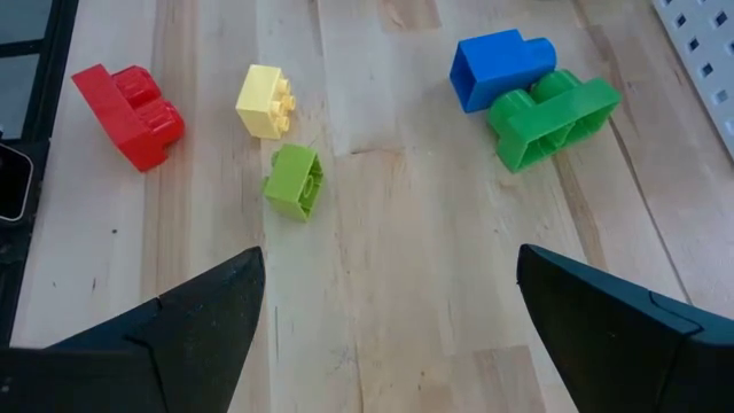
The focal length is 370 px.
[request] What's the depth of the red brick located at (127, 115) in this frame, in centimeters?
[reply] 21.3 cm
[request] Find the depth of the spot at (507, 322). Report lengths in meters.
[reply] 0.195 m
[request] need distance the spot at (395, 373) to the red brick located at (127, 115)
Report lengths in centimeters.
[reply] 20.6 cm
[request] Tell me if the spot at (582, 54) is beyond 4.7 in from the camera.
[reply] yes
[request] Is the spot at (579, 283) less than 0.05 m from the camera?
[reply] no
